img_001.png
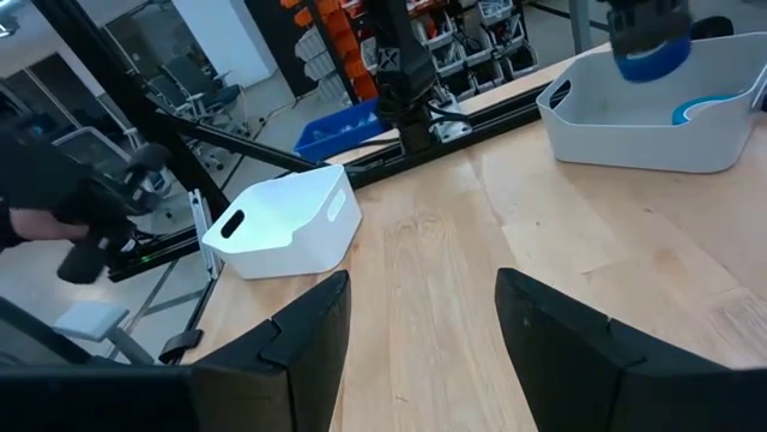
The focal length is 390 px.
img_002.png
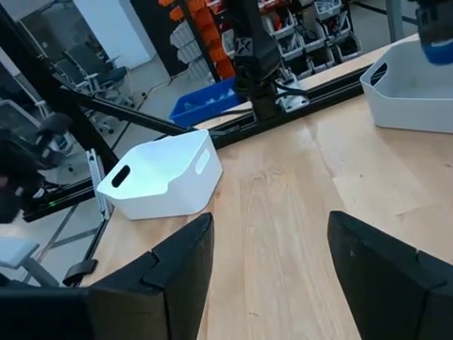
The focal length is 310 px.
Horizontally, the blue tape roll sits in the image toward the right.
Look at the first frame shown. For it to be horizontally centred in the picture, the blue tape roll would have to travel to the left.
